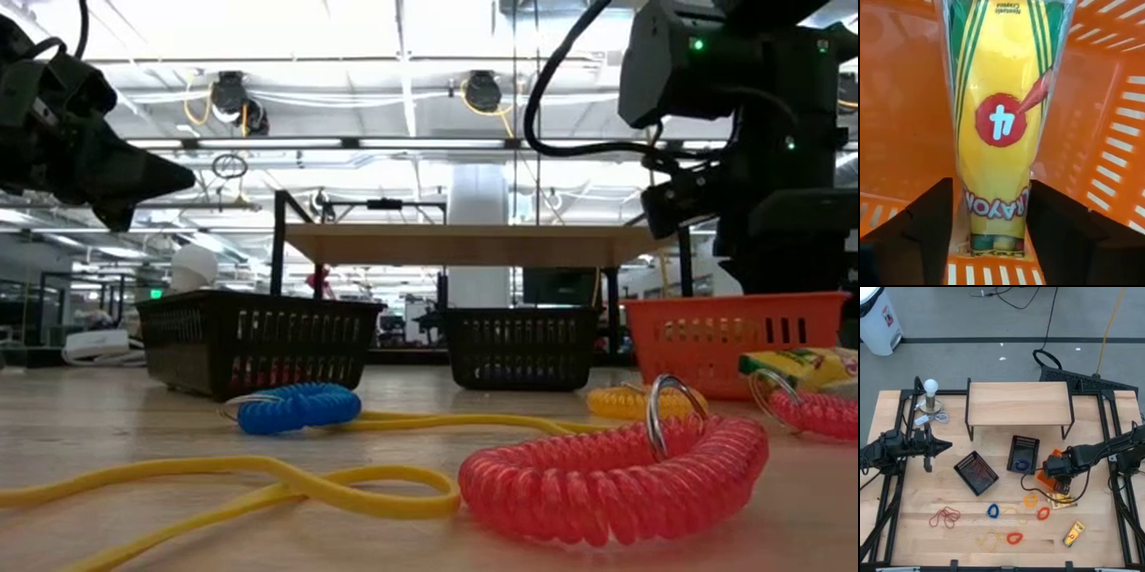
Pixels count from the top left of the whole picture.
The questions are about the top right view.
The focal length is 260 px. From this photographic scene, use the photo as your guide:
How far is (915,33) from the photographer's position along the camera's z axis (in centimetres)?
16.1

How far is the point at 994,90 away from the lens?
70 mm

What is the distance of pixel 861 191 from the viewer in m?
0.18

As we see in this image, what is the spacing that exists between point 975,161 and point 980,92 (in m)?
0.02

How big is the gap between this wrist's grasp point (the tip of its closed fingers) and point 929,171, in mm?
93

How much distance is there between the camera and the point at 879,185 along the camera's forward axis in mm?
183

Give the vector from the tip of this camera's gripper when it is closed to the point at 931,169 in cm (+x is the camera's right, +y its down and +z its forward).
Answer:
(-4.7, 0.1, 7.9)

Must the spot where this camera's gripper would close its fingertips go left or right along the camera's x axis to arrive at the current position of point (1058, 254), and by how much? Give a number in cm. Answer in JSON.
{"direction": "right", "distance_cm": 2.2}

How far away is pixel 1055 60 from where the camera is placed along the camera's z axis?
0.239 ft

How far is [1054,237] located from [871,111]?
0.15m

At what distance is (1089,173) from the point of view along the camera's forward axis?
21.4cm

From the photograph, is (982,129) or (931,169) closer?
(982,129)

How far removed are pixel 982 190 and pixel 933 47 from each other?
0.409ft

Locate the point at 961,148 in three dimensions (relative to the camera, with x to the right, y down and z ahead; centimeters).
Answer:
(-1.2, 0.2, 7.6)

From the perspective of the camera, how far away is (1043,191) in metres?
0.09

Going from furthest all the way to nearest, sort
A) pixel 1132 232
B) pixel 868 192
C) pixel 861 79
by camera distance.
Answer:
pixel 868 192 > pixel 861 79 > pixel 1132 232

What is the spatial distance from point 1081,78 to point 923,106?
115 millimetres

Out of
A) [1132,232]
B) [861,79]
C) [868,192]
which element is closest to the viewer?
[1132,232]

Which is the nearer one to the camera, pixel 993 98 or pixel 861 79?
pixel 993 98

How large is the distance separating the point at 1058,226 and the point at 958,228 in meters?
0.04

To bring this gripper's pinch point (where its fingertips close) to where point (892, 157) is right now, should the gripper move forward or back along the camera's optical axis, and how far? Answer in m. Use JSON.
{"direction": "forward", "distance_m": 0.070}

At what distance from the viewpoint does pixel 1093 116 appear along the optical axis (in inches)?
8.10

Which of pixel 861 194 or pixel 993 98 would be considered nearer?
pixel 993 98

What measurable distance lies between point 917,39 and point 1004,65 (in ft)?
0.39

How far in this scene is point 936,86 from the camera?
0.570 ft

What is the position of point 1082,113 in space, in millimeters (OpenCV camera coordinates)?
(59, -22, 203)

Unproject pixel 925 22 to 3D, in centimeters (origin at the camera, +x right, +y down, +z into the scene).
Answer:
(-5.0, -7.8, 16.1)
